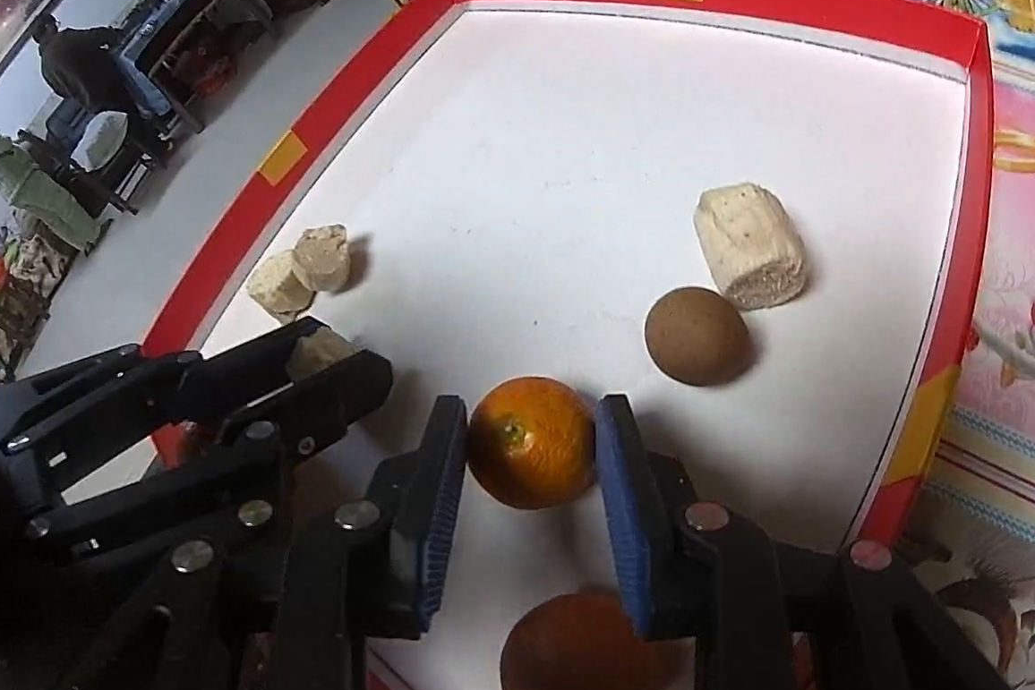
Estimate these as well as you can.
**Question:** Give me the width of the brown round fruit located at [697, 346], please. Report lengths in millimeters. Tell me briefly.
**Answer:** The brown round fruit located at [697, 346] measures 23 millimeters across.

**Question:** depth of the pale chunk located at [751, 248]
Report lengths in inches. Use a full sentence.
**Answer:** Relative to the camera, the pale chunk located at [751, 248] sits at a depth of 4.7 inches.

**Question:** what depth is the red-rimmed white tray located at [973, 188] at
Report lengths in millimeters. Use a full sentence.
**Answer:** The red-rimmed white tray located at [973, 188] sits 106 millimeters from the camera.

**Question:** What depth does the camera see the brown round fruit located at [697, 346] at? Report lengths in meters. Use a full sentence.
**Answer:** The depth of the brown round fruit located at [697, 346] is 0.118 meters.

